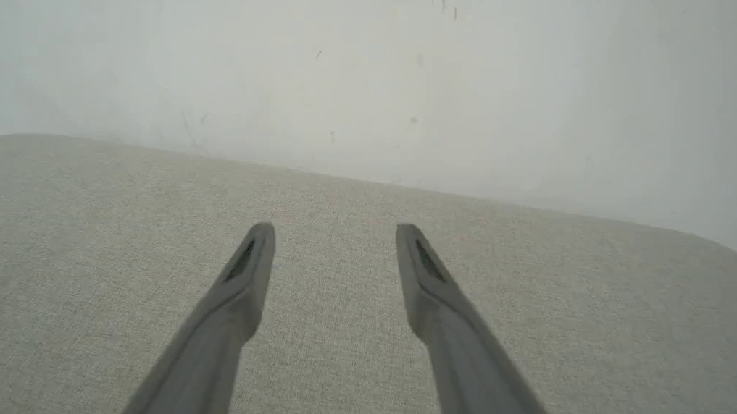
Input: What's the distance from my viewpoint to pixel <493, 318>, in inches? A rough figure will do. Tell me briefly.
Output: The range from the camera to pixel <493, 318> is 12 in.
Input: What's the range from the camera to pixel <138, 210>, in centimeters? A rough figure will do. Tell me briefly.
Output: From the lens, pixel <138, 210> is about 34 cm away.
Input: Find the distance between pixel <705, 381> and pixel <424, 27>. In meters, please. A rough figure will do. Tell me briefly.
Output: Between pixel <705, 381> and pixel <424, 27>, the distance is 0.44 m.
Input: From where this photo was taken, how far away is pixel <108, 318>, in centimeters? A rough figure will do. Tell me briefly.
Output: The distance between the lens and pixel <108, 318> is 24 cm.
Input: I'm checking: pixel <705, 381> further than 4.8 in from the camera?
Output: Yep.
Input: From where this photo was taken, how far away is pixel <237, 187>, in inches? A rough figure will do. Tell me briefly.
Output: Measured from the camera, pixel <237, 187> is 16 in away.
